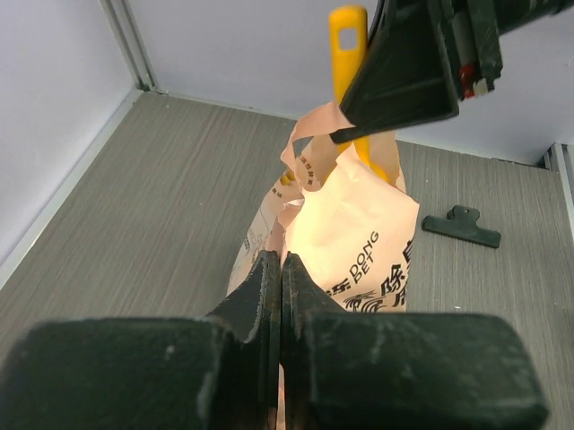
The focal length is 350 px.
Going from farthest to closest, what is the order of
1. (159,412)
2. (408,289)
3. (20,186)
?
1. (20,186)
2. (408,289)
3. (159,412)

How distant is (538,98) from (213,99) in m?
0.53

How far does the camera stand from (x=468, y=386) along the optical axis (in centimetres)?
3.1

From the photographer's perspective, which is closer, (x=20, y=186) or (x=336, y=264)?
(x=336, y=264)

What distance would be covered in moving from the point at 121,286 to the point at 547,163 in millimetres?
672

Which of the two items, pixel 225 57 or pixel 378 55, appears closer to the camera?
pixel 378 55

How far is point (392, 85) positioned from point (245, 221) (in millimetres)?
317

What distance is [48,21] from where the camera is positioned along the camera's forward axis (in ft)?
1.50

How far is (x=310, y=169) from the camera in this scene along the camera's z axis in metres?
0.25

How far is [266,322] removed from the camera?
0.254 ft

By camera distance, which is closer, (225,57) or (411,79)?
(411,79)

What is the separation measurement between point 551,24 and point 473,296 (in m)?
0.35

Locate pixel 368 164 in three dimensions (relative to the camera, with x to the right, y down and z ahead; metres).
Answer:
(0.059, -0.039, 0.260)

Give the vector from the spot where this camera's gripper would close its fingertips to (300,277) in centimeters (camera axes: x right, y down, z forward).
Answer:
(0.7, 0.1, -3.9)

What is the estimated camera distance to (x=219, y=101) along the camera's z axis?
26.11 inches

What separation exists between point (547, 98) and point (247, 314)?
0.61 metres

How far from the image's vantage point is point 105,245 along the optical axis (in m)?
0.47

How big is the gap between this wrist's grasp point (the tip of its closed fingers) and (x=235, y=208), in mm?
358

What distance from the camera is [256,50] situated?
0.56 meters

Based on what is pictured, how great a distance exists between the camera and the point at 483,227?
0.49 metres

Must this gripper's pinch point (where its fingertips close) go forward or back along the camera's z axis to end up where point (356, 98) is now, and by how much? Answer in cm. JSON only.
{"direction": "forward", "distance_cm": 6.8}

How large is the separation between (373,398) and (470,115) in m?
0.62

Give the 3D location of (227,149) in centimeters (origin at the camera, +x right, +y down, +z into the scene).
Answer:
(-9.6, -10.7, 55.7)

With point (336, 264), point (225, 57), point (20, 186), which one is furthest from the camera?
point (225, 57)

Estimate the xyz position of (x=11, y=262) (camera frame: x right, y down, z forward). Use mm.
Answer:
(-359, 59, 452)

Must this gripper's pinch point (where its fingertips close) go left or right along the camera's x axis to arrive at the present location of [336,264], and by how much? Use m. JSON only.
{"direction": "right", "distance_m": 0.030}

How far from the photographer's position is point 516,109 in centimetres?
53.1
